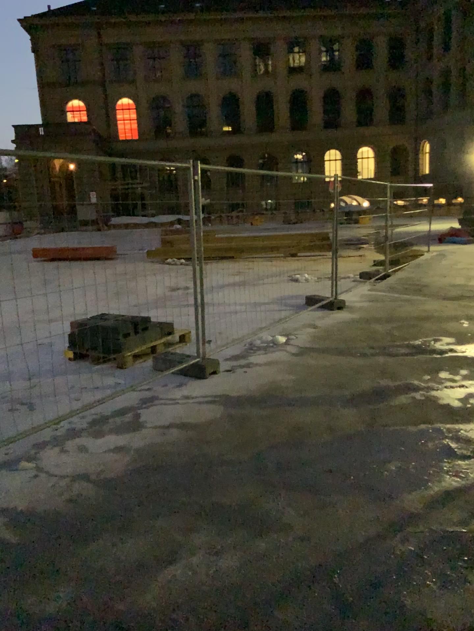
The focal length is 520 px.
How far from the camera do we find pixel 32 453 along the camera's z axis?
134 inches

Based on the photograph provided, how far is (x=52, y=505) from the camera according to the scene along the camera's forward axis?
2.82 m

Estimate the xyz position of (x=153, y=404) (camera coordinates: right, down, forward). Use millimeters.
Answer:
(-669, 774, 4219)

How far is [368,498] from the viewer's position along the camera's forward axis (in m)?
2.80

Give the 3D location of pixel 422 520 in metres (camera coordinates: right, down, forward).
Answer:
(0.92, 1.05, 2.59)

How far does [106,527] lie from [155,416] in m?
1.40

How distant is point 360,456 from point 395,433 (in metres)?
0.42

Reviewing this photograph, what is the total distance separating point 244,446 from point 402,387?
1.68 m

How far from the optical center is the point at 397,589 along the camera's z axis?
7.03ft

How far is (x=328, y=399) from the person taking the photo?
4223 millimetres

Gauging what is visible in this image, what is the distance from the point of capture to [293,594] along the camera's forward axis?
214 centimetres

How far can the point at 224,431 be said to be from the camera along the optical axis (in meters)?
3.70

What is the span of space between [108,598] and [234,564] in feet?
1.80

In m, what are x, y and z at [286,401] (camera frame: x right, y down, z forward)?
(0.41, 0.75, 4.21)

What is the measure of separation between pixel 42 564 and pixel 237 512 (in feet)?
3.13

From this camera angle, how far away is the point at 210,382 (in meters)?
4.67

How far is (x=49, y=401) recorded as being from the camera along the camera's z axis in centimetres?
423

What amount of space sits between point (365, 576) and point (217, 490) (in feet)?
3.21
